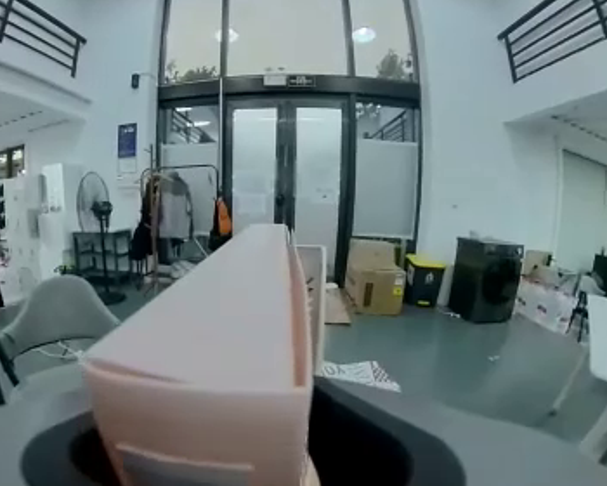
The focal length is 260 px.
Please compare the surface at (x=399, y=313) and the surface at (x=422, y=243) and say which is nearer to the camera.
The surface at (x=399, y=313)
Calculate the distance from the surface at (x=35, y=127) to the surface at (x=399, y=313). Roughly is fine.
About 5.4 m
What depth would a depth sensor at the camera report for the surface at (x=156, y=78)? Roughly is fine.
About 2.7 m
Let me know the depth of the surface at (x=35, y=127). Roughly is fine.
About 2.4 m
What's the distance from my viewpoint to the surface at (x=141, y=45)? Roughly is fine.
About 2.4 m
distance camera the surface at (x=30, y=287)
Roughly is fine.
About 2.3 m
camera to the surface at (x=276, y=42) distance pls
Roughly is fine.
About 2.9 m
